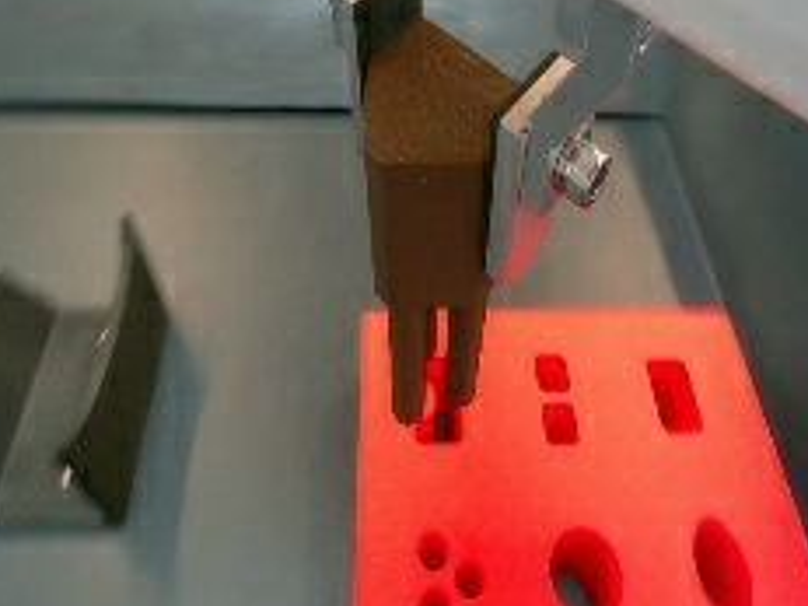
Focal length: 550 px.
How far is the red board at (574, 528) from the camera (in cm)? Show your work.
Physical size ≈ 22.6 cm
Edge pixels: (358, 528), (799, 528)
Size in pixels = 799 − 358 = 441 px
Distance = focal length × physical size / size in pixels = 550 × 22.6 / 441 = 28.2 cm
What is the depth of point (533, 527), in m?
0.275
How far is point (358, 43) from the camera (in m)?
0.130
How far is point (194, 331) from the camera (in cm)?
38.5
